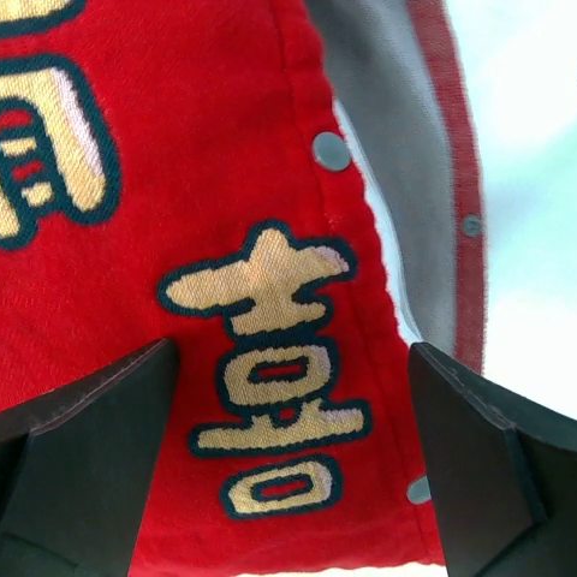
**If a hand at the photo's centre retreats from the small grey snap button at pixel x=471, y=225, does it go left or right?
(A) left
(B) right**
(A) left

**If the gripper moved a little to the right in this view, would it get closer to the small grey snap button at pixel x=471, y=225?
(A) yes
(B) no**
(A) yes

